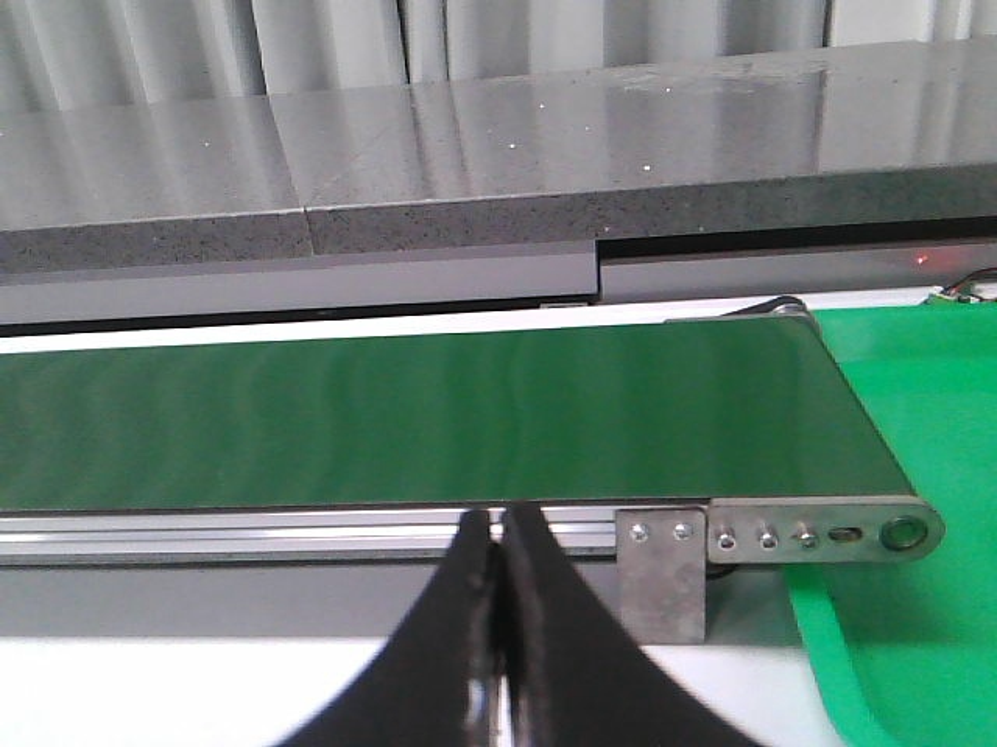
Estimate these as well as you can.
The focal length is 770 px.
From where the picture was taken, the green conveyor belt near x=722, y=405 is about 34 cm away.
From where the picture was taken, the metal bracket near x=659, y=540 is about 29 cm away.
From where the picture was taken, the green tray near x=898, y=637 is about 31 cm away.
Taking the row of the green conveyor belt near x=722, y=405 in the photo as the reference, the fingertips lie below it.
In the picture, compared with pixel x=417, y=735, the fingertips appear higher.
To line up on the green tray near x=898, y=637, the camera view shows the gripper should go down.
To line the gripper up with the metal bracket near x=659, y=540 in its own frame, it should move 6 cm to the right and 10 cm down.
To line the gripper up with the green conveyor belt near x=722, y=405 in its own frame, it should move 10 cm to the right and 7 cm down.
